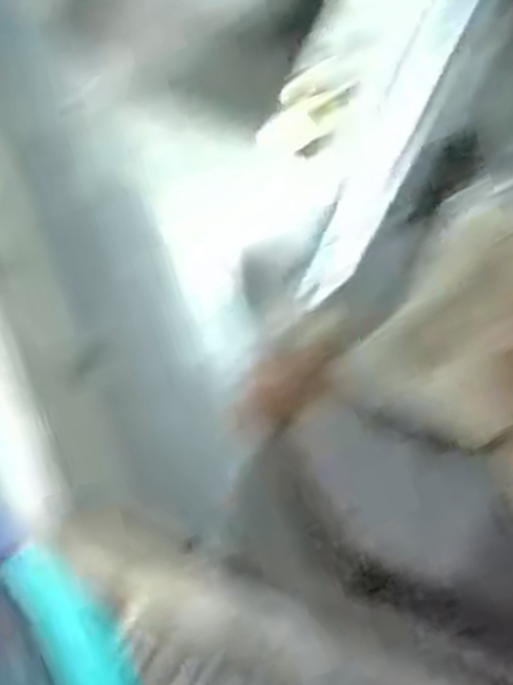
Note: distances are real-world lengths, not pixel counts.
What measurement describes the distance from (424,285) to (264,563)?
26.1cm

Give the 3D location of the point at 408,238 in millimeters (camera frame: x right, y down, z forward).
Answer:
(67, -46, 482)

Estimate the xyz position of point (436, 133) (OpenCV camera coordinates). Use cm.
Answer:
(8.2, -9.5, 49.8)

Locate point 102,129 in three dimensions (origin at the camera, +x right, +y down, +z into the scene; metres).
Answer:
(-0.119, -0.165, 0.853)

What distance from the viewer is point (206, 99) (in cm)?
82.9

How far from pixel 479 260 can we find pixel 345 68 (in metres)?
0.136

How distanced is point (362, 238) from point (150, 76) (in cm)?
41.7

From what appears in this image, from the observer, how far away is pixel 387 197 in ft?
1.557

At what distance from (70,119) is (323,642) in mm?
448

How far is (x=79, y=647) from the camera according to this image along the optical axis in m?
0.364

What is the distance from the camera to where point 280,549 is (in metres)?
0.663

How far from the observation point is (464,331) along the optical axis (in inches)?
18.43

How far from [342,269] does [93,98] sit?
445 millimetres

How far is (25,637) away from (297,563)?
31.2 cm

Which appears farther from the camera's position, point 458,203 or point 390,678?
point 390,678

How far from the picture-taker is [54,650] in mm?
362

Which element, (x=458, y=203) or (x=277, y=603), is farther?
(x=277, y=603)

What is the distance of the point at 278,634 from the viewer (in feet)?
2.171

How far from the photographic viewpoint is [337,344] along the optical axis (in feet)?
1.464

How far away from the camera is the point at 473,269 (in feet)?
1.554
